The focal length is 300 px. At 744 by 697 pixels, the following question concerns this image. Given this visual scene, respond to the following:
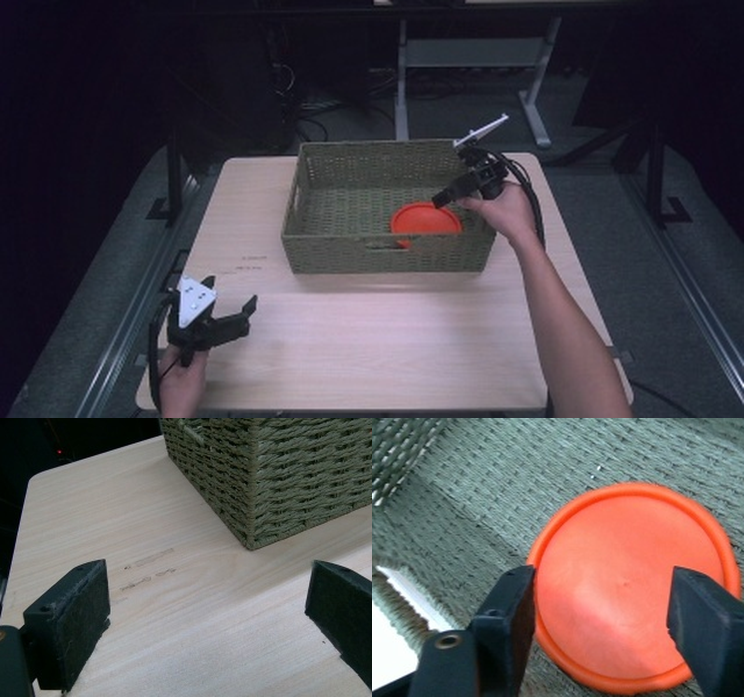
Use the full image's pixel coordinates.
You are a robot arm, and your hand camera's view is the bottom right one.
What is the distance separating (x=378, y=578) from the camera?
165 millimetres

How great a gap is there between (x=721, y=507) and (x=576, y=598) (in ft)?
0.418

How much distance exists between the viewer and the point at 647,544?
0.211 m

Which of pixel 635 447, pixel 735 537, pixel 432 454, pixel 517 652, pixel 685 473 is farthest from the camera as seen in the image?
pixel 432 454

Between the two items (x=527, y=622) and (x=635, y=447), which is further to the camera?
(x=635, y=447)

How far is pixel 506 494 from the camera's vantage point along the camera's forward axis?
0.290m

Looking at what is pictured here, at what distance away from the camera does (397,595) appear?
162 millimetres

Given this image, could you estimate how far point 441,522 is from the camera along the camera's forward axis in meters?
0.305

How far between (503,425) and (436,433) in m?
0.079

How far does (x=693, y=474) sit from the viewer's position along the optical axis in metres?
0.230

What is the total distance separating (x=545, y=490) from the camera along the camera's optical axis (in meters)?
0.274

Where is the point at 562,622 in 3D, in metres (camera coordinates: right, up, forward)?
(0.004, -0.048, 0.218)

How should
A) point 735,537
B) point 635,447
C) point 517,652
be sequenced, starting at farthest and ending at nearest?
point 635,447, point 735,537, point 517,652

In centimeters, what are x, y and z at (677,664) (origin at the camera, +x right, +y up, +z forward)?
(7.7, -6.9, 18.5)

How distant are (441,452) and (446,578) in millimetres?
149

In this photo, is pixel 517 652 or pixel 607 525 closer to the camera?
pixel 517 652

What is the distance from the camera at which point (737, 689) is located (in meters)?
0.070

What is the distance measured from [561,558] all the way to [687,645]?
0.150 metres

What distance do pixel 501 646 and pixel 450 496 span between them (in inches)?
10.70

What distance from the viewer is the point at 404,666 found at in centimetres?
28.4

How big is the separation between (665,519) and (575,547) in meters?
0.069

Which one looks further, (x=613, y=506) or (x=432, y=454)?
(x=432, y=454)

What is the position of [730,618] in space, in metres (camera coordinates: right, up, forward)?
(0.041, -0.014, 0.068)
